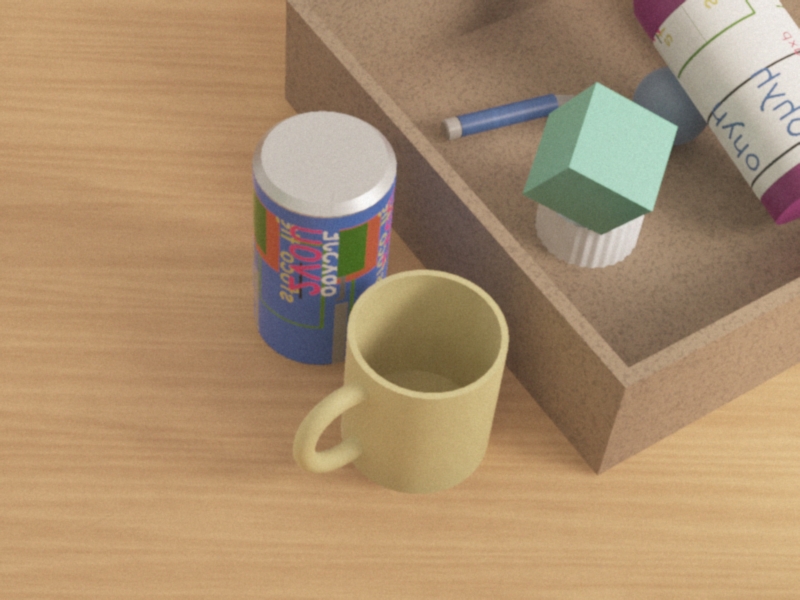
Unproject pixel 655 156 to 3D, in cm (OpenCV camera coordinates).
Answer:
(12.8, -7.2, 75.4)

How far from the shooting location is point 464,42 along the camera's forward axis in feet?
3.019

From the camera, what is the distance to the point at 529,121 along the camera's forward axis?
88.2 cm

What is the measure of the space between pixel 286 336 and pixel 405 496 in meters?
0.099

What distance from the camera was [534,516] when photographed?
72.0 centimetres

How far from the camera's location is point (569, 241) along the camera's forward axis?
0.805 meters

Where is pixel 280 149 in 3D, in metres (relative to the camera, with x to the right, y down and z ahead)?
(-0.055, -0.069, 0.690)

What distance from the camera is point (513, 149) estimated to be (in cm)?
86.7

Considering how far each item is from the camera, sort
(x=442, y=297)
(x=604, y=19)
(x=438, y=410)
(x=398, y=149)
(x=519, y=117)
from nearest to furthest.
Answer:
(x=438, y=410) < (x=442, y=297) < (x=398, y=149) < (x=519, y=117) < (x=604, y=19)

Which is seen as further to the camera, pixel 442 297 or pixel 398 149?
pixel 398 149

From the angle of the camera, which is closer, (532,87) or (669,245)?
(669,245)

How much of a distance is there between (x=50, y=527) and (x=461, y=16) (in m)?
0.401

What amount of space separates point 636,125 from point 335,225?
0.174 m

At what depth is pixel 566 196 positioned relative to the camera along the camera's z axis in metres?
0.762

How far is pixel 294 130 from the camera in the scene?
0.698m

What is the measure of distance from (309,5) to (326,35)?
1.11 inches

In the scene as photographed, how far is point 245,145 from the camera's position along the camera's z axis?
0.858m
